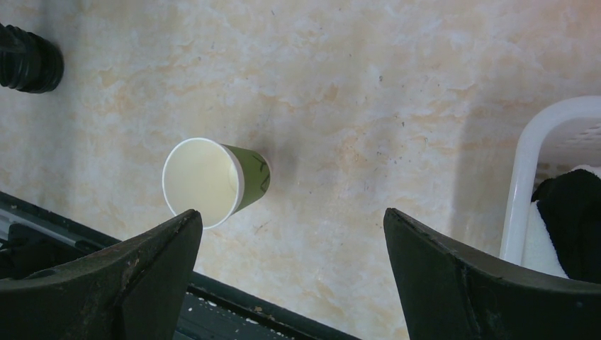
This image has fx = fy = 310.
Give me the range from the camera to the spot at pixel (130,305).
About 8.5 centimeters
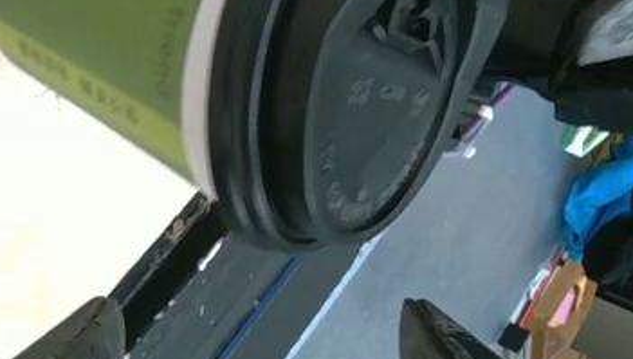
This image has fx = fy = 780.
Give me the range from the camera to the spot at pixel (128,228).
About 29.7 centimeters
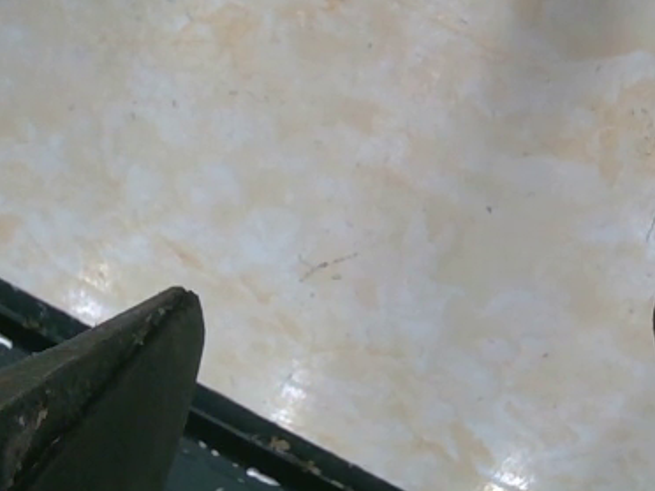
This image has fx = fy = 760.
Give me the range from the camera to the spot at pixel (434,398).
About 35.9 centimeters
